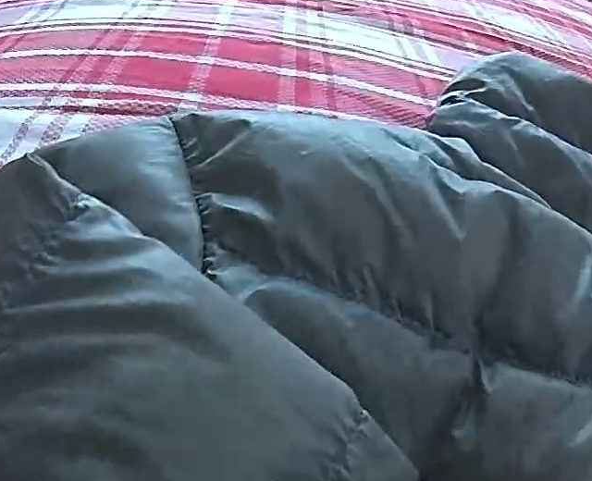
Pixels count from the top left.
Find the distance between pixel column 517, row 104 and the camera. Give it in inches. Answer: Around 7.4 in.
How far back from the lens is pixel column 295, row 439 (inches)? Answer: Around 3.5 in.
In three-dimensional space, how far apart are pixel column 457, row 241 and pixel column 413, row 85 (inches)? Answer: Around 6.9 in.
Report the depth value at pixel column 172, row 299. Give it in inches. Answer: Around 3.5 in.
how far between pixel column 250, row 88 and pixel column 517, row 104
Give it in inches. Answer: Around 4.5 in.
the depth at pixel column 250, row 88 (inches)? Answer: Around 9.6 in.
How far is pixel column 302, row 469 away from pixel column 172, row 299 (inches)? Answer: Around 1.4 in.
Compare pixel column 413, row 85 with pixel column 457, row 241: which one is closer to the camera? Answer: Pixel column 457, row 241.
